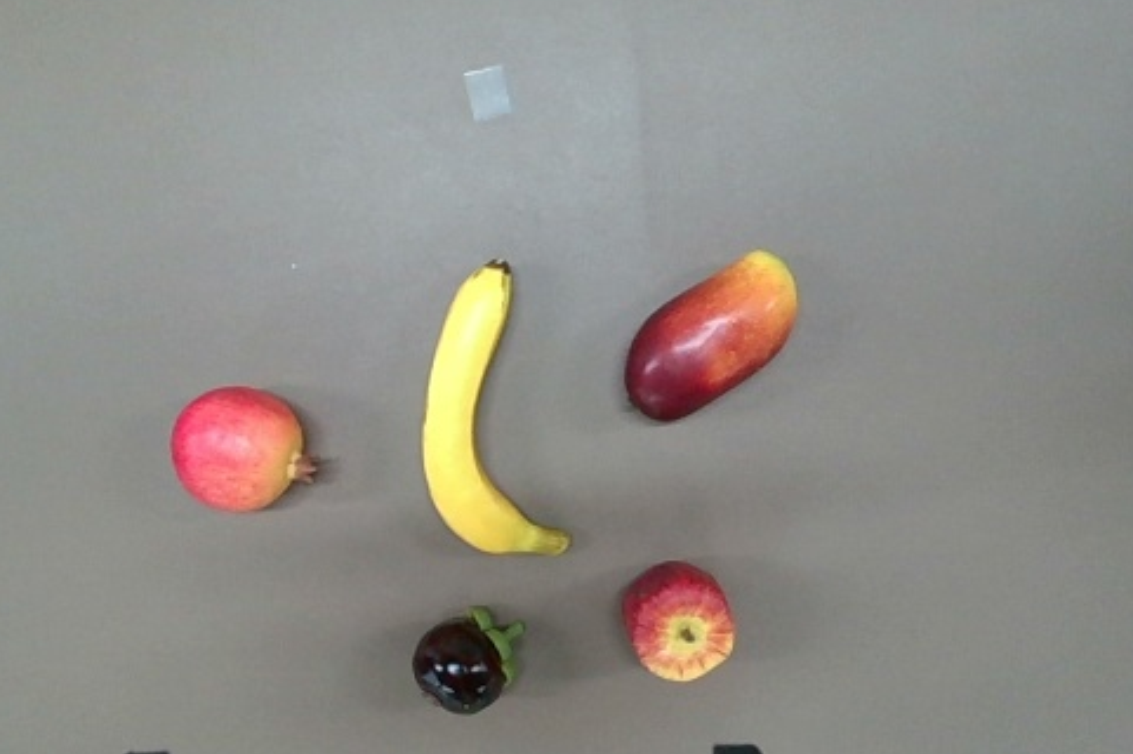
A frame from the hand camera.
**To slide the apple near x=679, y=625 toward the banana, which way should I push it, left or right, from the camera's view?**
left

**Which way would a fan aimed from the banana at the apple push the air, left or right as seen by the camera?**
right

